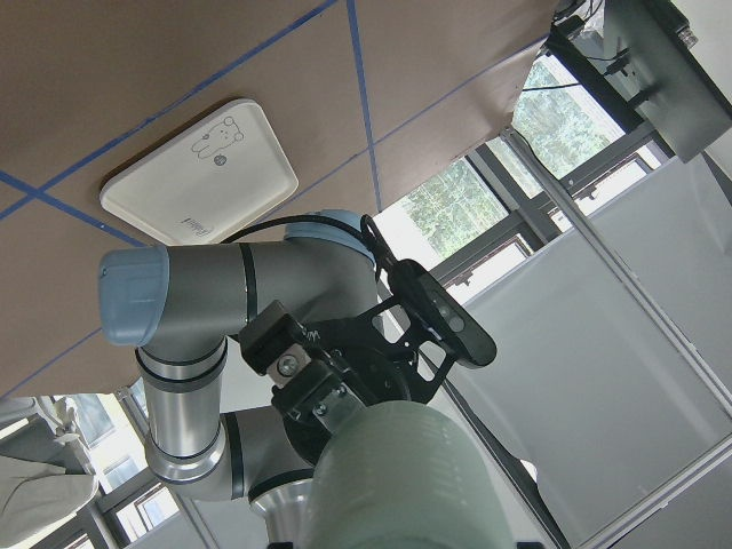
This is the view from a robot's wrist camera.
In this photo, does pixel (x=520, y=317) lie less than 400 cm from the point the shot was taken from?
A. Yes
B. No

A

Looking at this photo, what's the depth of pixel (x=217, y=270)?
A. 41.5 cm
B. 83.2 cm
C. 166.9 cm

A

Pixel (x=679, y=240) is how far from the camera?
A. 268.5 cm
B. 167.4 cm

A

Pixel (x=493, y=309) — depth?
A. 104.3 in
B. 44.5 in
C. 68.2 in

A

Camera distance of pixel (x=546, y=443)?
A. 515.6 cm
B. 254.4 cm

B

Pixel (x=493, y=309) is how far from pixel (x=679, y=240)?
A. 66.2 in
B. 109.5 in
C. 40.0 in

C

